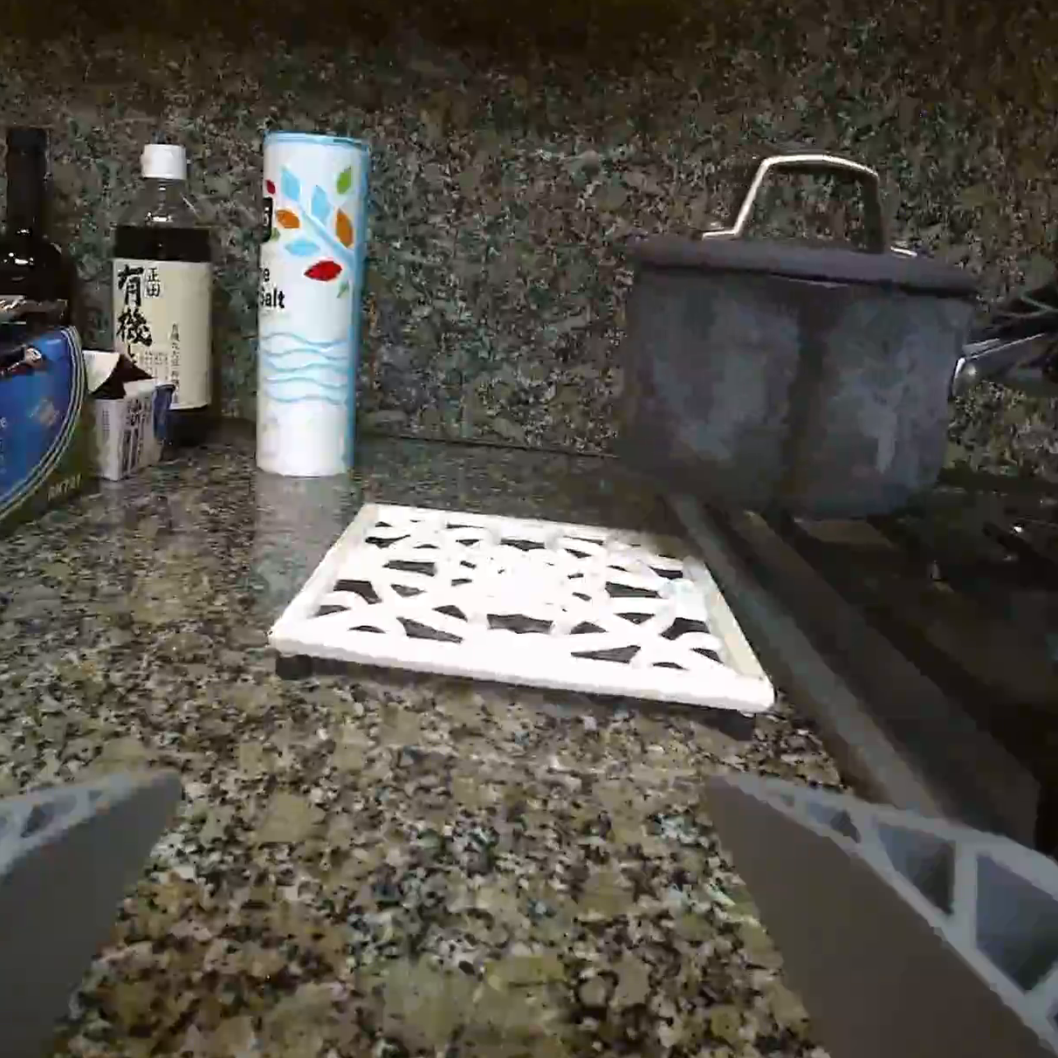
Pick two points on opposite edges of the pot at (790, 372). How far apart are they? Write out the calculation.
Actual span ≈ 13.3 cm
Edges: (629, 312), (960, 352)
Apparent span = √((960 − 629)² + (352 − 312)²) = 333 px
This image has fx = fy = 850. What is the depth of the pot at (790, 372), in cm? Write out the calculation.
Distance = focal length × actual span ÷ apparent span = 850 × 13.3 ÷ 333 = 33.9 cm
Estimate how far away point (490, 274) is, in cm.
64.9
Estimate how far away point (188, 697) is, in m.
0.282
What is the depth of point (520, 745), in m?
0.271
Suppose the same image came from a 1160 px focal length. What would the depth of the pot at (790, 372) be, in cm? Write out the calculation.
Distance = focal length × actual span ÷ apparent span = 1160 × 13.3 ÷ 333 = 46.3 cm
